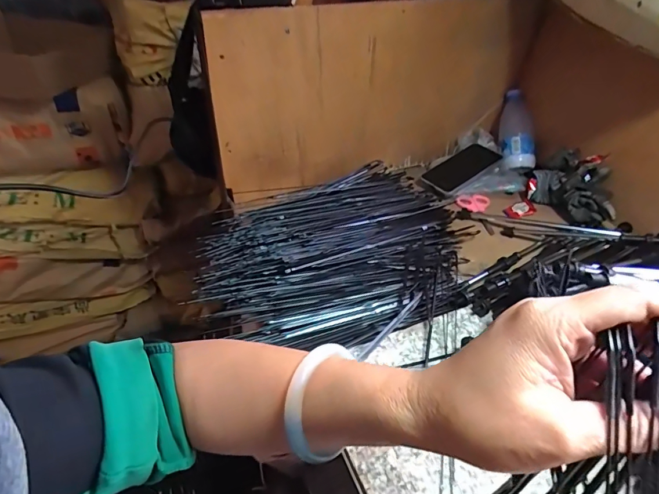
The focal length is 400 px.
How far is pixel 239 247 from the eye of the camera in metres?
0.55

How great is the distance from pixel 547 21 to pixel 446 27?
21.2 centimetres

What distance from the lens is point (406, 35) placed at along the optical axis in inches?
25.05

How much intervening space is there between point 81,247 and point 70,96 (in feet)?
1.47

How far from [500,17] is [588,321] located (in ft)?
2.23

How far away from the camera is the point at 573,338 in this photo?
6.44 inches

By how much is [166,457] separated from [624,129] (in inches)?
29.97

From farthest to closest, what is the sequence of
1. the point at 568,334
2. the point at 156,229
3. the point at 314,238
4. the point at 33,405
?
1. the point at 156,229
2. the point at 314,238
3. the point at 33,405
4. the point at 568,334

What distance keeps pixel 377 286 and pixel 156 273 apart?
39.57 inches

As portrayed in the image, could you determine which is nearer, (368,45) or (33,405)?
(33,405)

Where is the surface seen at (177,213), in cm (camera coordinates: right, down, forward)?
(-46.2, -10.2, 122.2)

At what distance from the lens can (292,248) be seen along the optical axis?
539mm

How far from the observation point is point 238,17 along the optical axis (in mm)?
502

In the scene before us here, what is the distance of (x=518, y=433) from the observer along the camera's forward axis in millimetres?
161

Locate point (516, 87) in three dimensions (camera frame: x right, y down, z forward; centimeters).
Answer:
(37.7, -32.2, 81.2)

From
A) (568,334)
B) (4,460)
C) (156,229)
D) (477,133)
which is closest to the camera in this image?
(568,334)

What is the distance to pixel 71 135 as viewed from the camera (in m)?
0.91

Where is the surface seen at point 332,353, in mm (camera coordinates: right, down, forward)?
(2, 67, 253)

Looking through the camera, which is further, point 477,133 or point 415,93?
point 477,133

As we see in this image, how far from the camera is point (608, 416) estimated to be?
157 mm

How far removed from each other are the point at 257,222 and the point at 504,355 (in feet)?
1.49

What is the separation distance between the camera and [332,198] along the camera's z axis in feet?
2.06

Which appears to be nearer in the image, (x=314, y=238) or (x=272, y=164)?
(x=314, y=238)
